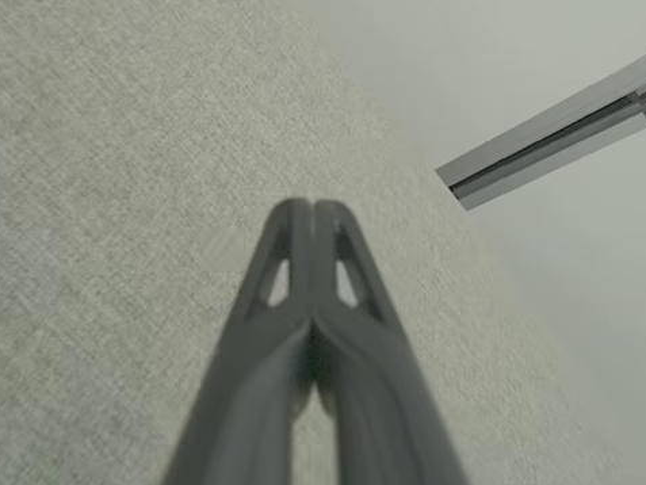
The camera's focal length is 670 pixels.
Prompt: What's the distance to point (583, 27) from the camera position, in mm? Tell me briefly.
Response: In camera coordinates, point (583, 27) has a depth of 638 millimeters.

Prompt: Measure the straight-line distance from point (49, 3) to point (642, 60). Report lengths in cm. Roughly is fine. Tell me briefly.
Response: The segment joining point (49, 3) and point (642, 60) has a length of 61 centimeters.

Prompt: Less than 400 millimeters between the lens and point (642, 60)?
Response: no

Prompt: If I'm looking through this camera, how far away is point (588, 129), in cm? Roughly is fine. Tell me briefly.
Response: The distance between the lens and point (588, 129) is 72 centimeters.

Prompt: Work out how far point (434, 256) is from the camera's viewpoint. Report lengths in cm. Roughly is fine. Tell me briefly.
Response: Measured from the camera, point (434, 256) is 36 centimeters away.

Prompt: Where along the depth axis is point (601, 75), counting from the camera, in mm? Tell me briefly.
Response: Point (601, 75) has a depth from the camera of 663 millimeters.

